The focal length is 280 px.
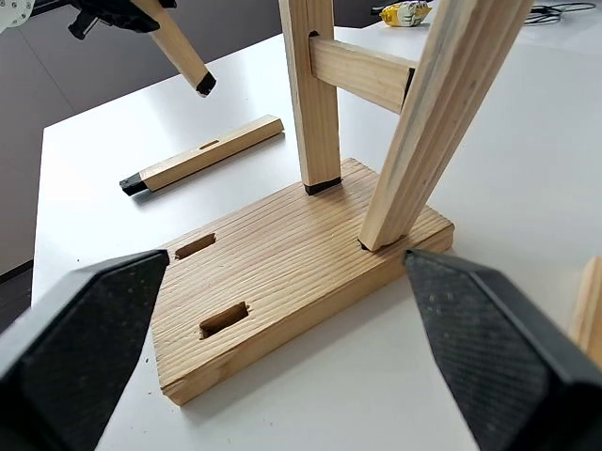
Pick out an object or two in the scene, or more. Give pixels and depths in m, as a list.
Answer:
- board (293, 272): 0.213 m

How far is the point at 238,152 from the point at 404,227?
280mm

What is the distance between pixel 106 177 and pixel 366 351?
448mm

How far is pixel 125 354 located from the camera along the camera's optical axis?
0.073 meters

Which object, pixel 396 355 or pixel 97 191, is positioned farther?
pixel 97 191

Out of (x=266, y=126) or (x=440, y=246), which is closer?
(x=440, y=246)

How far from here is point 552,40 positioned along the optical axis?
1.425ft

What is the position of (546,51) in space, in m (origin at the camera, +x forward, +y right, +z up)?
(0.416, 0.371, 0.283)

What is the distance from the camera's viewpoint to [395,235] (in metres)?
0.204

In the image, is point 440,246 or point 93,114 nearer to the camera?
point 440,246

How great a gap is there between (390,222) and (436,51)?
0.099 meters

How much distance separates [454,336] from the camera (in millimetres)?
71

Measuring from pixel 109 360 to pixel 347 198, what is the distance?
0.716 ft

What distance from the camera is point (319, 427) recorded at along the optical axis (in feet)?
0.543

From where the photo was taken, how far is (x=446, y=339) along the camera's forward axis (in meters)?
0.075

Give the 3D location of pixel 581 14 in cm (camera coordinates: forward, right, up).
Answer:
(48.8, 51.2, 41.0)

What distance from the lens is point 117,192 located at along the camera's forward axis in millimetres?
396

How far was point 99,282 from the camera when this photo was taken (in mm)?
66
